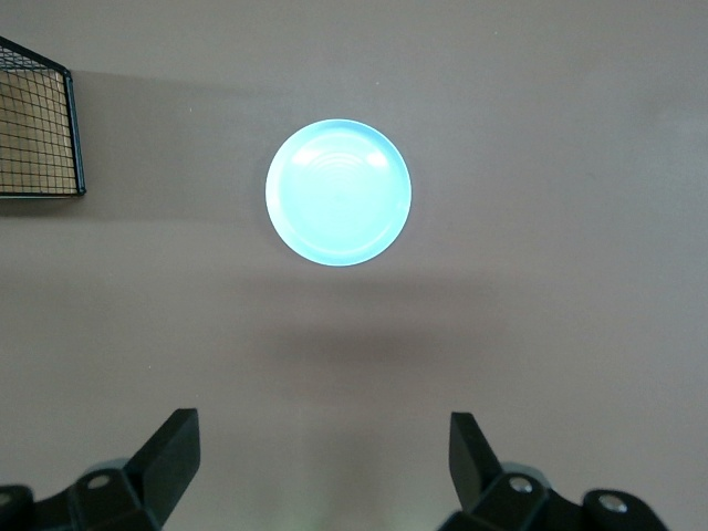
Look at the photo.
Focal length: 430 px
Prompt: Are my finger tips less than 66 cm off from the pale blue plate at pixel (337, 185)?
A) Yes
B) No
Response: A

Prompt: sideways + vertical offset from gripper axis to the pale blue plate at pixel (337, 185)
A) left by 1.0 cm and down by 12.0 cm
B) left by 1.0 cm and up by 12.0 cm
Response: B

